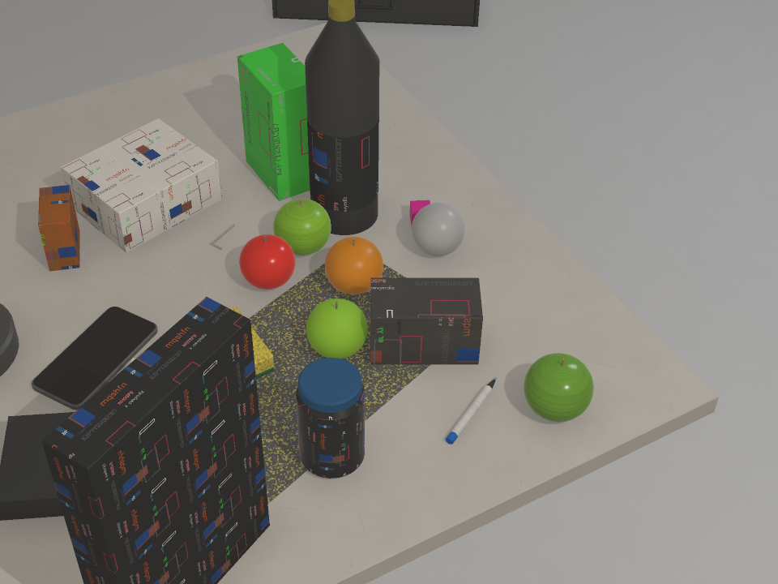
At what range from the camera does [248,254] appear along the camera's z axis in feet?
4.66

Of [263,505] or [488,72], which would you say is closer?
[263,505]

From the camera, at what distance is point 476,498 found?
1.24 m

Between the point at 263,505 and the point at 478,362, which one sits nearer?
the point at 263,505

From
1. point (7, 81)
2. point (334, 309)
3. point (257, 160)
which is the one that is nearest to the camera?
point (334, 309)

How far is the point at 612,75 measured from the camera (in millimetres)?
3027

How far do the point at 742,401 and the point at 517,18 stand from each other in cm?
139.4

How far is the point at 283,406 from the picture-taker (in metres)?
1.32

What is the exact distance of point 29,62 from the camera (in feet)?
9.94

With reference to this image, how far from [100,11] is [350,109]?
2.03 metres

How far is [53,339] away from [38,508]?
254 millimetres

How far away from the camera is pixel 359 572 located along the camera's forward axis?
46.20 inches

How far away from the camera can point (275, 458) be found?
127.0 centimetres

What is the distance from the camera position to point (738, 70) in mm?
3051

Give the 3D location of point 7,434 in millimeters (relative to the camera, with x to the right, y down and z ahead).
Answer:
(-399, 149, 1247)

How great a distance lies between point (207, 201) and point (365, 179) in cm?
22.4

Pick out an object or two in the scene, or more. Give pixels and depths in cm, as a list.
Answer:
- jar [331,418]: 117.9 cm
- box [275,118]: 148.7 cm

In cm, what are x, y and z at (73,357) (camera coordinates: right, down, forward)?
(-36.0, 7.4, 136.1)
